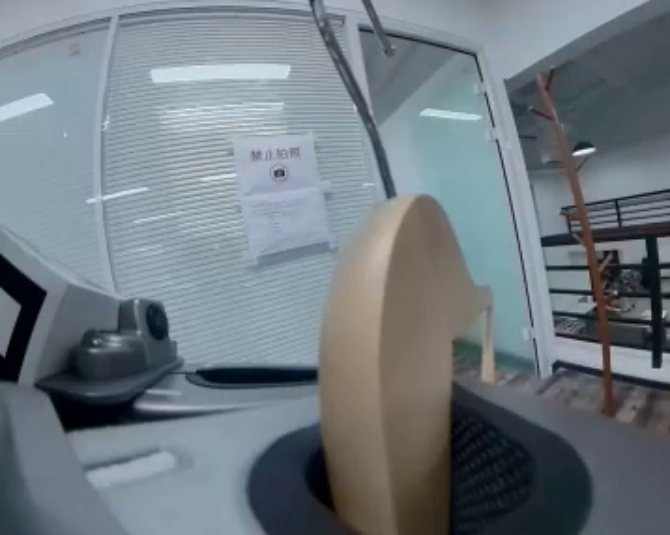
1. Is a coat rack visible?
yes
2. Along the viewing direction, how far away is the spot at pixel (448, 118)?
59.6 inches
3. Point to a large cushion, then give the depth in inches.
no large cushion visible
